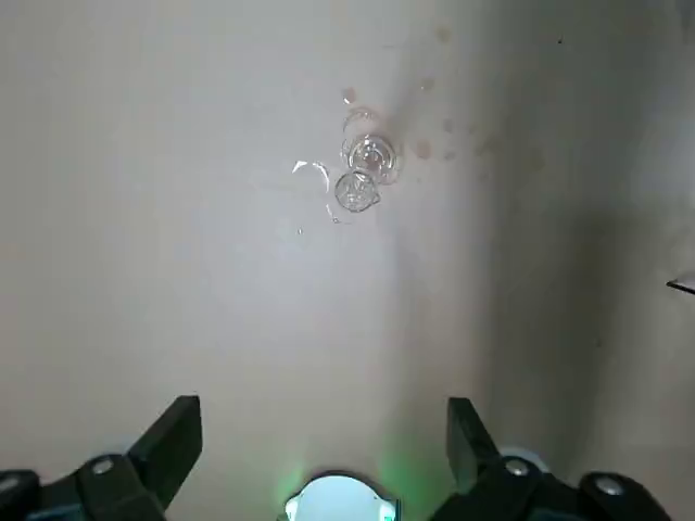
If you measured straight from point (603, 232) to point (191, 215) with a ruler, what would you get? Roughly is fine. Say it as you would aloud.
five hundred forty-four millimetres
By what amount is point (603, 232) deeper than point (141, 505)? Roughly is fine. Say it as you would aloud.
four hundred fifty-eight millimetres
camera to point (191, 280) longer than camera to point (643, 42)?
yep
Can you tell how far the cylinder at (367, 165) is from the camera? Roughly is fine. Say it as you would aloud.
five hundred thirty-four millimetres
What distance is point (510, 208) from the camera at? Roughly is fine. Say it as you would aloud.
five hundred thirty-seven millimetres
